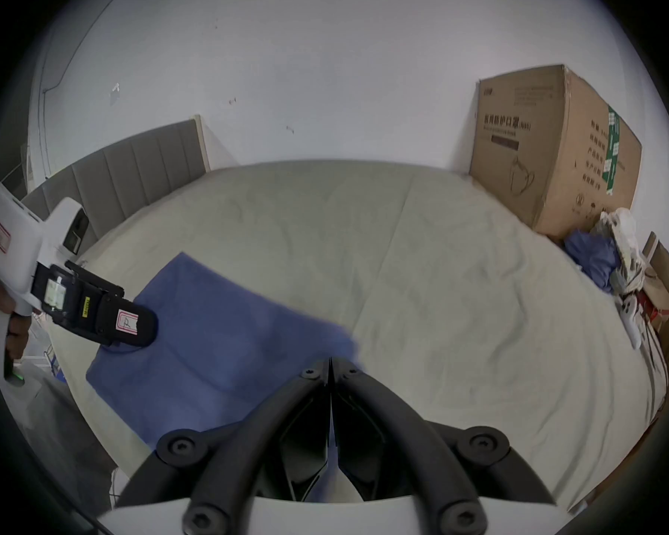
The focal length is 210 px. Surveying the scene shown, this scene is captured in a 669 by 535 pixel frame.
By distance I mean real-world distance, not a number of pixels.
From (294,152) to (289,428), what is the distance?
1.178 meters

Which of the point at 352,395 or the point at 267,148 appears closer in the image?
the point at 352,395

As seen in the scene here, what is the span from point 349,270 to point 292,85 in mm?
1048

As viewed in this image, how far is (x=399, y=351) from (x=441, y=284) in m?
0.125

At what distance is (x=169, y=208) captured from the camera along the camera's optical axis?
59.2cm

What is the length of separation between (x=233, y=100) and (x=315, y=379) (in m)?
1.355

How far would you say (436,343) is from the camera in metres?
0.204

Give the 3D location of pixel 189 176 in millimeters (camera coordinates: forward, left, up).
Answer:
(962, 831, 524)

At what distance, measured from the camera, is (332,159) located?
95.9 centimetres

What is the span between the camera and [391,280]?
0.281 m

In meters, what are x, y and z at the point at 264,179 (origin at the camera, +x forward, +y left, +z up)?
(0.714, 0.259, 0.324)

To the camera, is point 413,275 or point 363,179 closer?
point 413,275

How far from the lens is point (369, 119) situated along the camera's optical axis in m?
0.844

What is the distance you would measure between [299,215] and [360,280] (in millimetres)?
236

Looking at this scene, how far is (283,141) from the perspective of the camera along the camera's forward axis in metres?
0.978

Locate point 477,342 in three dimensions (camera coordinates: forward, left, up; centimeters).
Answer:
(19.7, -16.4, -8.6)

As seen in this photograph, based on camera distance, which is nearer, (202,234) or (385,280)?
(385,280)

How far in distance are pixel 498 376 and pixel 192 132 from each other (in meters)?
1.531

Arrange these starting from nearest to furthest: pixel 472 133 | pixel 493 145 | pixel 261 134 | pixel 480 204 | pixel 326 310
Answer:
pixel 326 310 → pixel 480 204 → pixel 493 145 → pixel 472 133 → pixel 261 134

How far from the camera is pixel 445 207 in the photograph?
1.586ft

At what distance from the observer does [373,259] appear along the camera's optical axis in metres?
0.319

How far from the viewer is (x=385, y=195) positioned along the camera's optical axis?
53.4 centimetres

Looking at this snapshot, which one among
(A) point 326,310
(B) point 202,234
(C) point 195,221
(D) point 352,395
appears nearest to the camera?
(D) point 352,395
